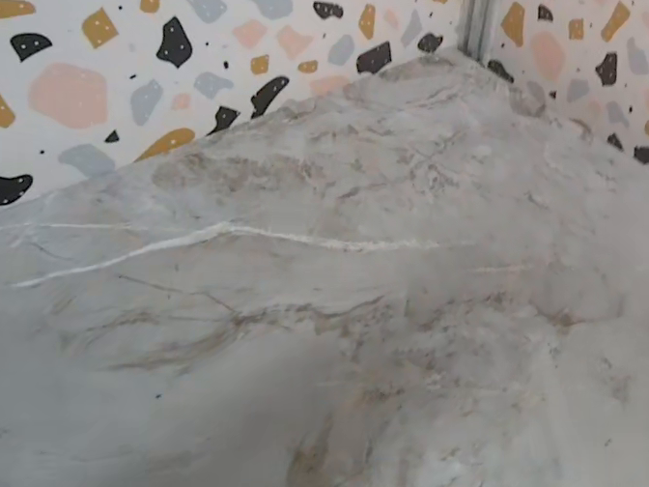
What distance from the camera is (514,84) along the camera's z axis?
0.795 metres

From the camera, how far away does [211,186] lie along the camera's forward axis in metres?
0.635

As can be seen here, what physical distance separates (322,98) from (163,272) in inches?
10.84

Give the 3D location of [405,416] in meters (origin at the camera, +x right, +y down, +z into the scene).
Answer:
(0.059, 0.113, 0.463)

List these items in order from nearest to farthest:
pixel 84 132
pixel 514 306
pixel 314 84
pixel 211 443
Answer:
pixel 211 443, pixel 514 306, pixel 84 132, pixel 314 84

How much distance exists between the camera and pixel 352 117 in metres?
0.720

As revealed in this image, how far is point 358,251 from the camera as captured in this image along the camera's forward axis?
22.69 inches

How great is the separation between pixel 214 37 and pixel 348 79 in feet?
0.586

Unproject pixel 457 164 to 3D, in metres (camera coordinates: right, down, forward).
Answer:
(0.138, -0.075, 0.668)

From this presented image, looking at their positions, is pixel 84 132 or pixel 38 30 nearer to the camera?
pixel 38 30

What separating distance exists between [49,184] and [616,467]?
51.2cm

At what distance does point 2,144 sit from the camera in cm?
61.0

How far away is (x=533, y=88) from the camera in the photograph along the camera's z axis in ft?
2.805

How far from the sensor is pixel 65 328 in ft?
1.713

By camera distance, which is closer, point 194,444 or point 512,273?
point 194,444

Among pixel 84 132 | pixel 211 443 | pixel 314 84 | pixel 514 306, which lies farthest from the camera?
pixel 314 84

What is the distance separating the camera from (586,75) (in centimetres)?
78.6

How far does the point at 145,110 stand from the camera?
2.186 feet

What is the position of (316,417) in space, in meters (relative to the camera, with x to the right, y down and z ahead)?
(0.000, 0.109, 0.466)

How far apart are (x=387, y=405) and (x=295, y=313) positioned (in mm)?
104

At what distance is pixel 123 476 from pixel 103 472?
0.011m

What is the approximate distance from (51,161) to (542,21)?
556 mm

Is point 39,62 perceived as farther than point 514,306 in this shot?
Yes
